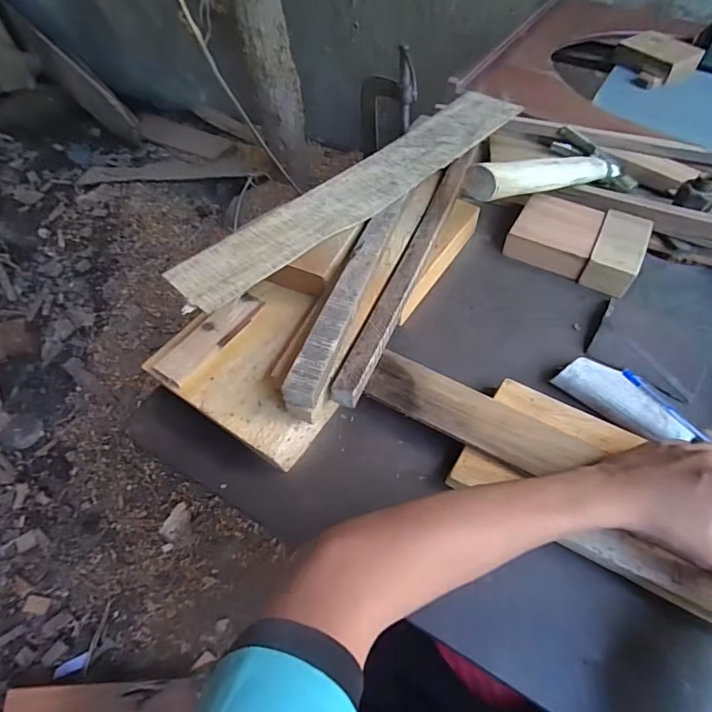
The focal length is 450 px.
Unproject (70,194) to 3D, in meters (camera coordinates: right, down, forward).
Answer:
(-1.019, -0.576, 1.612)

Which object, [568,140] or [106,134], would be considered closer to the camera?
[568,140]

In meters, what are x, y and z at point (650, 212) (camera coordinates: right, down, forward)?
(0.340, -0.165, 0.522)

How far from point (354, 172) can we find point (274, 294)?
16.6 cm

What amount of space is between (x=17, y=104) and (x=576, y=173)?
230.1 centimetres

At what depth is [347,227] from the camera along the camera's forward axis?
443 mm

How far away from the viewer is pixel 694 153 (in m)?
0.593

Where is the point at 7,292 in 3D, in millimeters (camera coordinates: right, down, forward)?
(-1093, -199, 1412)

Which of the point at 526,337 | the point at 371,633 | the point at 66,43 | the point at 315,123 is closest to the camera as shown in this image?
the point at 371,633

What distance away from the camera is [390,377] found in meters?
0.409

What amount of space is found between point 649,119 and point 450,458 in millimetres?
759

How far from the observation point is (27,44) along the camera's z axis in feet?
5.670

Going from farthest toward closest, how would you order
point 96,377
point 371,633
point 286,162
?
1. point 286,162
2. point 96,377
3. point 371,633

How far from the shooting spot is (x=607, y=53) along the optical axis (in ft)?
2.634

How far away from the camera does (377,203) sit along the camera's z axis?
0.466 m

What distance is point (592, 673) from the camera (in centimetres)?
30.7

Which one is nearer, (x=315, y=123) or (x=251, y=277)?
(x=251, y=277)

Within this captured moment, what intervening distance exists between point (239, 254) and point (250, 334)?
7.4 cm

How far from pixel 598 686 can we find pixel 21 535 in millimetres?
1235

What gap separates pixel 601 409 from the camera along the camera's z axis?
40.9 centimetres

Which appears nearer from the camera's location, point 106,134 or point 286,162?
point 286,162

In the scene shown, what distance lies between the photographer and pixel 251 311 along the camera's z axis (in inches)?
17.16

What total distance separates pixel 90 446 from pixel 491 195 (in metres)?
1.142
